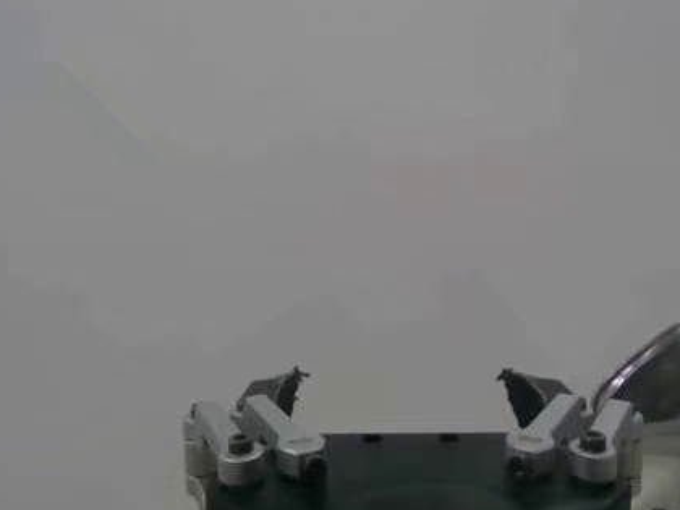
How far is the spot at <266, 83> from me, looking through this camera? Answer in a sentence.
Its depth is about 661mm.
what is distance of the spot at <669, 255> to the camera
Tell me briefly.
Roughly 675mm from the viewpoint.
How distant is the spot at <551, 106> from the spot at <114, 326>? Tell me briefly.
Approximately 614mm.
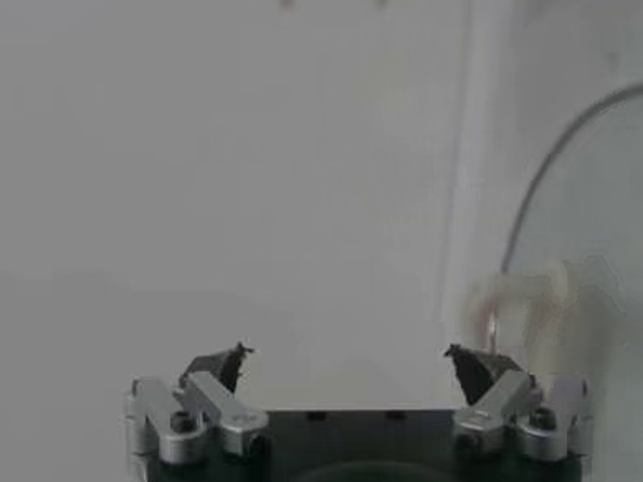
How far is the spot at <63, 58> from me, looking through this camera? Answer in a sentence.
Its depth is about 563mm.
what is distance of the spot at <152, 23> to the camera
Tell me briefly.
Roughly 581mm from the viewpoint.
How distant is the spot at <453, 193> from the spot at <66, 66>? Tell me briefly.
Approximately 439mm.
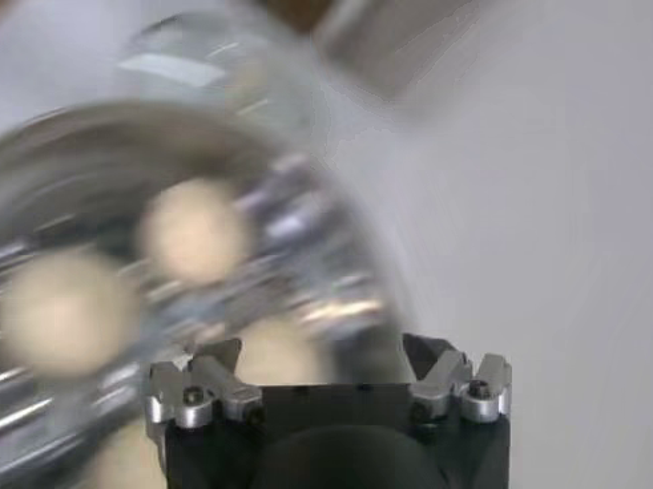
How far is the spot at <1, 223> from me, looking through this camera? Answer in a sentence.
Its depth is about 247mm.
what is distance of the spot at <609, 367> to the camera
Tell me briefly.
Roughly 369mm from the viewpoint.
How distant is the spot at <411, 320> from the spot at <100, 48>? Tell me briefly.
Approximately 537mm.
